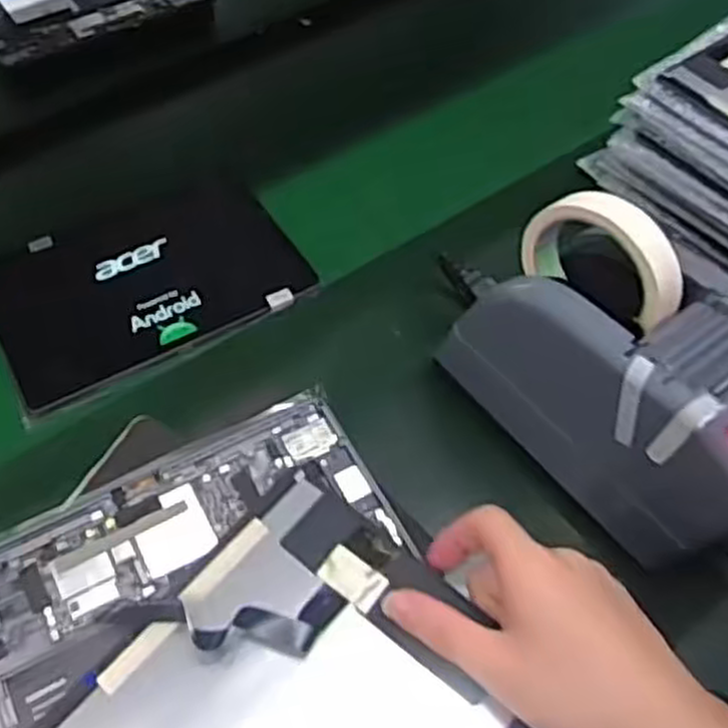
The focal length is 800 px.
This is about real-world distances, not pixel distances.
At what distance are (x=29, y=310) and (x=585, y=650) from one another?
18.40 inches

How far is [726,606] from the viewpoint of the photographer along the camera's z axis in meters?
0.559

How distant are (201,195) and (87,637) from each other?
0.415 metres

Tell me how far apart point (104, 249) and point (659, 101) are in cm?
45.7

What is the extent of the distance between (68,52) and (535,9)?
0.555 metres

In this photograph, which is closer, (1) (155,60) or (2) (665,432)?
(2) (665,432)

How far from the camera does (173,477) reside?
0.434 metres

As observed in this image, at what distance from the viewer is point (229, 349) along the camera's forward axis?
2.010 feet

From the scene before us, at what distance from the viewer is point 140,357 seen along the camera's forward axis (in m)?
0.604

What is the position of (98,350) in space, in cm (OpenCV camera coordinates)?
(-21.0, -1.1, 60.0)

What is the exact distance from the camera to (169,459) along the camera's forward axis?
1.432ft

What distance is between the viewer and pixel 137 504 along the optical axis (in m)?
0.423

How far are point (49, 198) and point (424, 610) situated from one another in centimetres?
50.1

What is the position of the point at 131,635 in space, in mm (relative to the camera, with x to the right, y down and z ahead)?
(-115, 131, 383)

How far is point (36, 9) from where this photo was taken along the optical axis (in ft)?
2.773

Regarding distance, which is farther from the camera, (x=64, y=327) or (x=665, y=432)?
(x=64, y=327)

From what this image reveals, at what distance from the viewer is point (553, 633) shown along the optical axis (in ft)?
1.208

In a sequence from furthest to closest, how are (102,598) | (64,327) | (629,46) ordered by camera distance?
1. (629,46)
2. (64,327)
3. (102,598)

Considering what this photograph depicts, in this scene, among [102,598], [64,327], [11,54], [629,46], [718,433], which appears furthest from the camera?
[11,54]

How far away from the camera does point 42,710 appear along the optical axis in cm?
36.5

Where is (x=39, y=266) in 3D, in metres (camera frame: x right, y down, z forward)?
(-0.277, -0.083, 0.638)

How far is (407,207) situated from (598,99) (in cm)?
17.8

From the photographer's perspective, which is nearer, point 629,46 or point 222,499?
point 222,499
